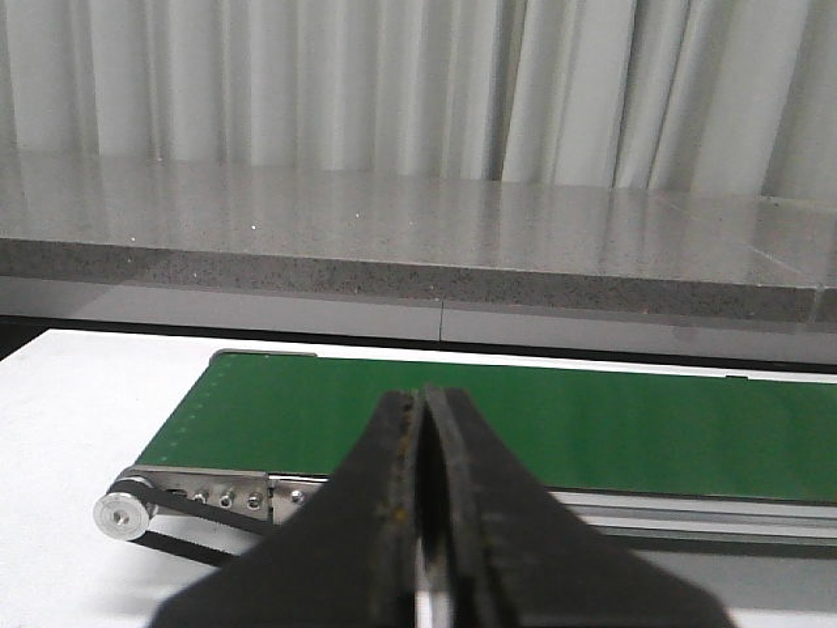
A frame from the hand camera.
estimated width of the roller pulley (centimetres) = 2.8
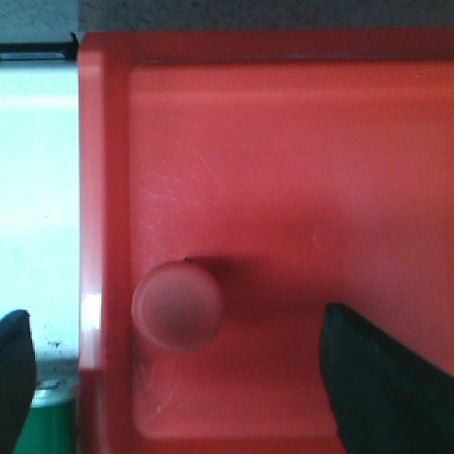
estimated width of the red button (centimetres) = 3.6
